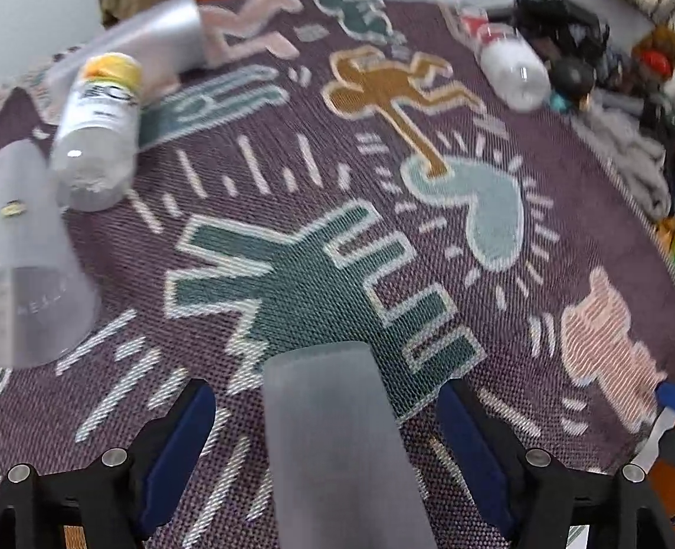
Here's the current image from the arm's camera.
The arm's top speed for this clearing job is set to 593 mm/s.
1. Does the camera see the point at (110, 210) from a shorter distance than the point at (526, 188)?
Yes
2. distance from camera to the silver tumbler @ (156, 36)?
The distance between the lens and the silver tumbler @ (156, 36) is 9.2 inches.
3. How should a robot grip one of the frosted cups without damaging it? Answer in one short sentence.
Close the jaws gently around its sides so the thin wall doesn't get crushed.
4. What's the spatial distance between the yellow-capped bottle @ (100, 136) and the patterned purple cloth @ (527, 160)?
The patterned purple cloth @ (527, 160) lies at a distance from the yellow-capped bottle @ (100, 136) of about 14.4 inches.
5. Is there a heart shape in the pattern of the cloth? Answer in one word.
Yes
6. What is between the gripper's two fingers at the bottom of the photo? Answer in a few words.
A frosted, translucent cup
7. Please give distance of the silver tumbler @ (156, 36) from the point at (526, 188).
Measured point to point, the silver tumbler @ (156, 36) and the point at (526, 188) are 14.0 inches apart.
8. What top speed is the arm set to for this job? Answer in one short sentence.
The arm's top speed is set to 593 mm/s.
